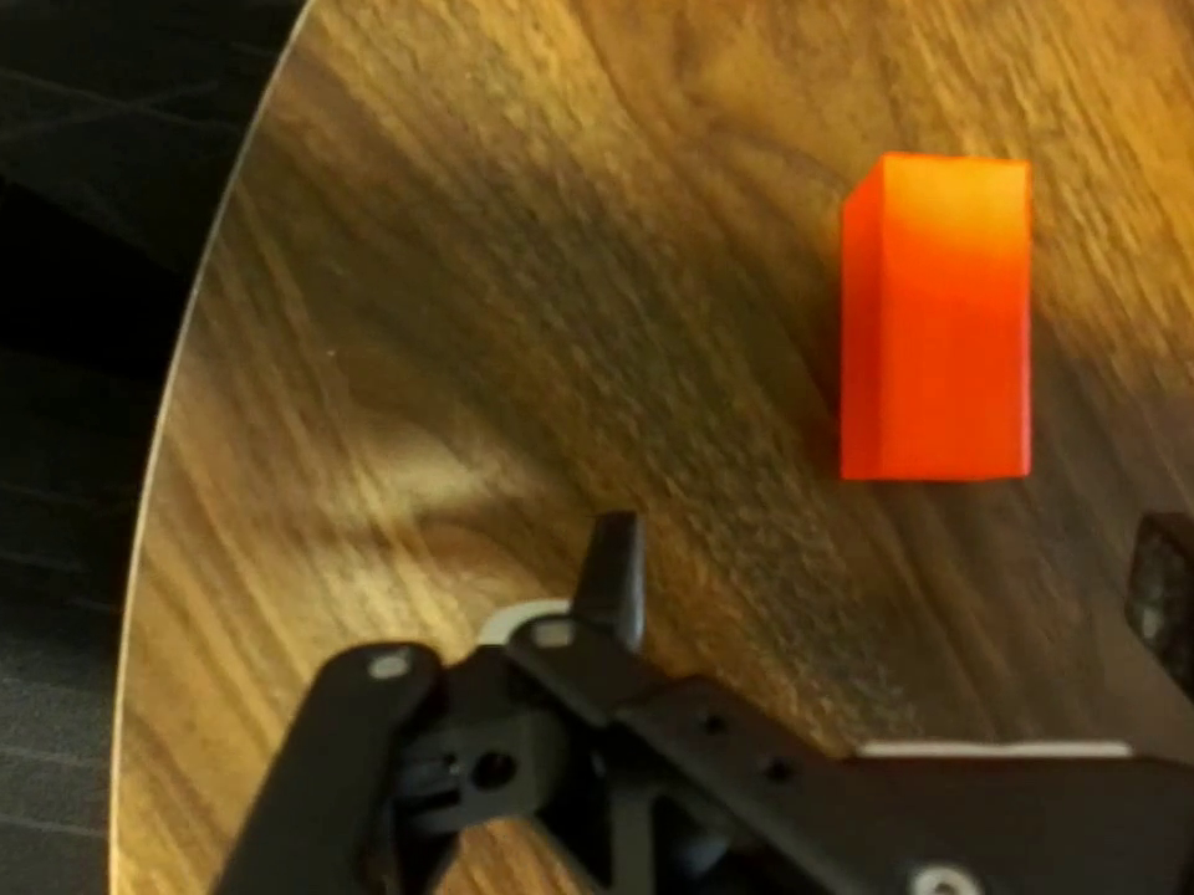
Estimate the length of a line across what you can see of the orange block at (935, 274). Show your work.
Real size ≈ 6.0 cm
Endpoints: (935, 481), (936, 156)
Size in pixels = √((936 - 935)² + (481 - 156)²) = 325 px
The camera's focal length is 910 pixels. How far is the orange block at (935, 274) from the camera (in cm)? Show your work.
Depth = focal length × real size / size in pixels = 910 × 6.0 / 325 = 16.8 cm
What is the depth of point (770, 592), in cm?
19.1
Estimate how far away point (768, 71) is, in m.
0.198
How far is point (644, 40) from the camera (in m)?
0.195
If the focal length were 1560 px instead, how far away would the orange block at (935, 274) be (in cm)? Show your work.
Depth = focal length × real size / size in pixels = 1560 × 6.0 / 325 = 28.8 cm
